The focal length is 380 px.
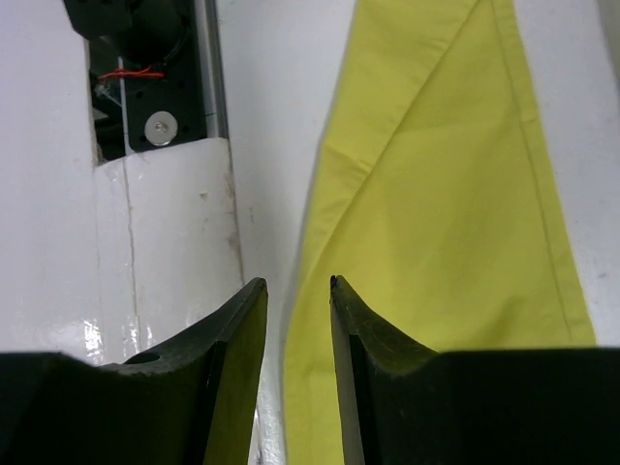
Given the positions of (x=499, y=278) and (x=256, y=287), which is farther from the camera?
(x=499, y=278)

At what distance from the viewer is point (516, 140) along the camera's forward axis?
0.27 meters

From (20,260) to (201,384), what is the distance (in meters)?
0.38

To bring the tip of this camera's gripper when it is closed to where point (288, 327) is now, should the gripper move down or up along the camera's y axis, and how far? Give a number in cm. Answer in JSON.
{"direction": "down", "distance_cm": 5.2}

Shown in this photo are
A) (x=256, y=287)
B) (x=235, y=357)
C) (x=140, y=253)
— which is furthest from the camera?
(x=140, y=253)

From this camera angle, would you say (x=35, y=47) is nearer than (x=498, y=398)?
No

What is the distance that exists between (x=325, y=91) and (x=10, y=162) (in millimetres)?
306

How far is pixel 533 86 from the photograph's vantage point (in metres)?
0.27

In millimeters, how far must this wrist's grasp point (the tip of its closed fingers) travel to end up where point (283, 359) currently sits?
163

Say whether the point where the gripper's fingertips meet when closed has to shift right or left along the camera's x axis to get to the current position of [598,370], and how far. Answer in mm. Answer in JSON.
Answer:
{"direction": "right", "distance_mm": 30}

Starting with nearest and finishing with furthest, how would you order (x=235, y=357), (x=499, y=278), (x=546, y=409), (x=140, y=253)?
(x=546, y=409), (x=235, y=357), (x=499, y=278), (x=140, y=253)

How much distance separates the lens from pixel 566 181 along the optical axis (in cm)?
26.2

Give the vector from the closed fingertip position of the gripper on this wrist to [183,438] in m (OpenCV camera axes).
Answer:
(-0.015, 0.013, -0.089)

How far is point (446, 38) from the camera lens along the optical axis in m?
0.28

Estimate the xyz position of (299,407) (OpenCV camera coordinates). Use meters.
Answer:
(-0.009, 0.128, 0.283)

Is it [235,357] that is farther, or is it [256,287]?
[256,287]

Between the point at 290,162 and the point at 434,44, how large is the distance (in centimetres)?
14.1

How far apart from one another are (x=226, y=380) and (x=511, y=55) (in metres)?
0.30

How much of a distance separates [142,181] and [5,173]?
0.15 meters

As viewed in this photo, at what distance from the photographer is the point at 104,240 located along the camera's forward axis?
332 millimetres

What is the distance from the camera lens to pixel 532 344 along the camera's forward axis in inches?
10.14

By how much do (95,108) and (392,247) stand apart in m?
0.30

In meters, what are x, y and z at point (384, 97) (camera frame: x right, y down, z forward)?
(0.055, -0.105, 0.291)

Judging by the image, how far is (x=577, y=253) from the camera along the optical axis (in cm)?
25.7

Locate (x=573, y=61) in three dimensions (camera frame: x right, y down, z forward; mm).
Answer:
(185, -123, 267)

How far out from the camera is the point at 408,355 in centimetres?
7.4

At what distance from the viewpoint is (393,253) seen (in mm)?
280
